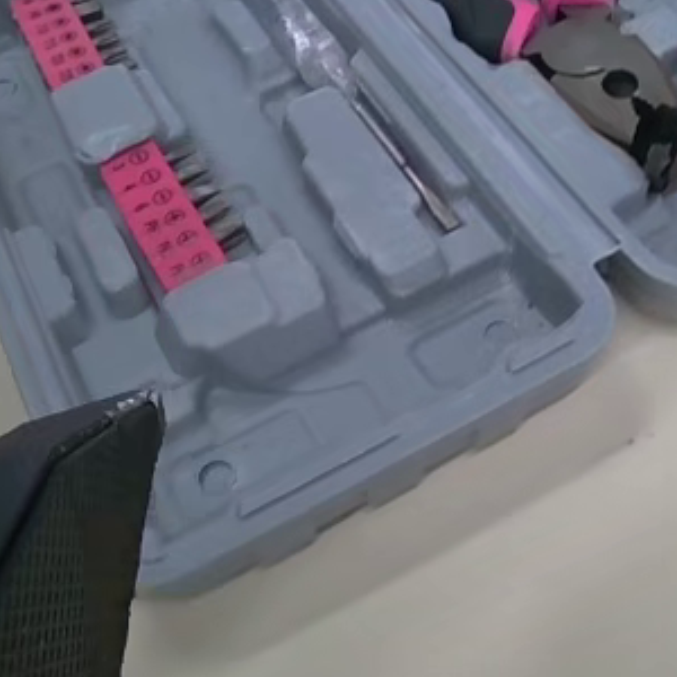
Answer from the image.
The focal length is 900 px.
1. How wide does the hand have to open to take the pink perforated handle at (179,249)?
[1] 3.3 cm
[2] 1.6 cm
2
